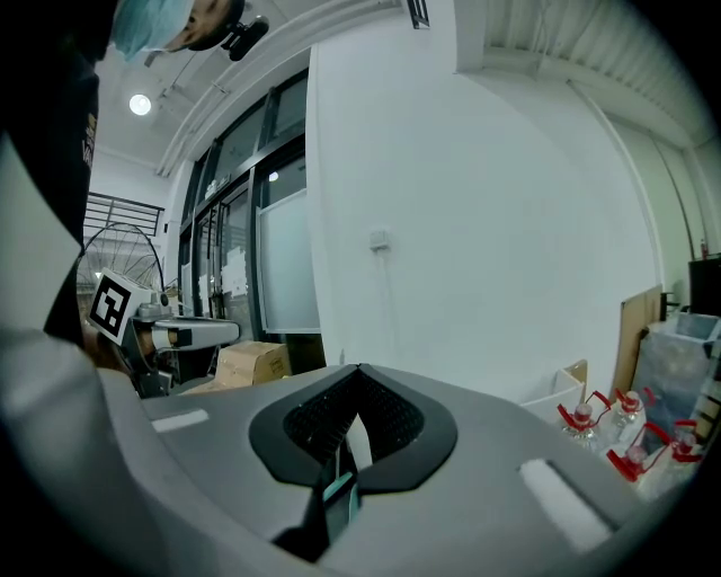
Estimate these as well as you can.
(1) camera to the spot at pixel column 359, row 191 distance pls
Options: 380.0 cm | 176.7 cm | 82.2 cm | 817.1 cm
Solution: 82.2 cm
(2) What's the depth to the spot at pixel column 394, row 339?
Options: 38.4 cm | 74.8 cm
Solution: 74.8 cm
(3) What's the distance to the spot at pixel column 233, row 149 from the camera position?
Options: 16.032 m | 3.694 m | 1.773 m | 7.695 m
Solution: 1.773 m
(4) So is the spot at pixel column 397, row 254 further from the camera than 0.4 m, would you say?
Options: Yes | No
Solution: Yes
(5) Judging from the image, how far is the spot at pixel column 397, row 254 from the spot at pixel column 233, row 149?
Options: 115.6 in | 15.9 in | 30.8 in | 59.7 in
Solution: 115.6 in
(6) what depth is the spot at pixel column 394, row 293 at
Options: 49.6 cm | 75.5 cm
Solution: 75.5 cm
